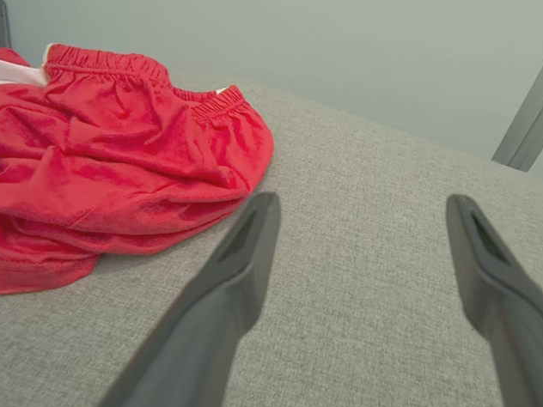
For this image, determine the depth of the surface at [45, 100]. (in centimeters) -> 26.9
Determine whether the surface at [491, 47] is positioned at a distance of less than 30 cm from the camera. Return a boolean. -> false
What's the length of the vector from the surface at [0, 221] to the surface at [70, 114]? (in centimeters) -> 7.2
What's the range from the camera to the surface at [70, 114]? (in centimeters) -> 26.0
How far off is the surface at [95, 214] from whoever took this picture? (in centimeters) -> 21.3
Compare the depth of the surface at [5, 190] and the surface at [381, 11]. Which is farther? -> surface at [381, 11]
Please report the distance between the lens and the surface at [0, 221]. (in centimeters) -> 22.1
